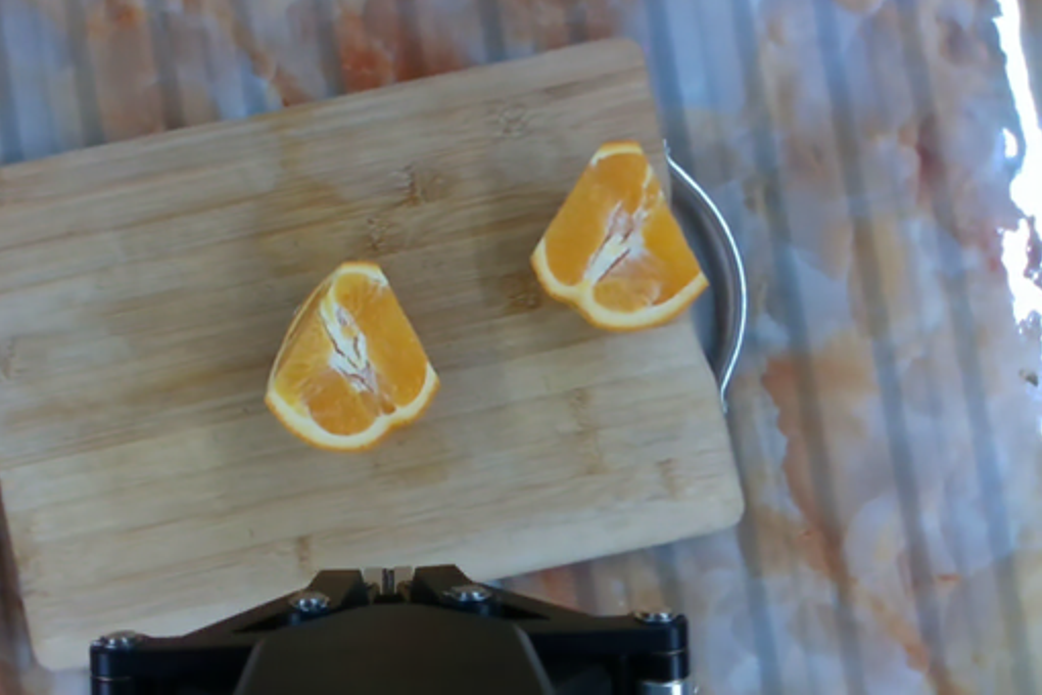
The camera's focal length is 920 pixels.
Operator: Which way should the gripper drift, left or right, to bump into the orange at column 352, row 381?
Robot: Left
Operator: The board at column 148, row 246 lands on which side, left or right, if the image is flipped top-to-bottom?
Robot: Left
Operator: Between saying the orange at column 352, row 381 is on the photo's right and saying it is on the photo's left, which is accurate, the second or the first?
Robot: The second
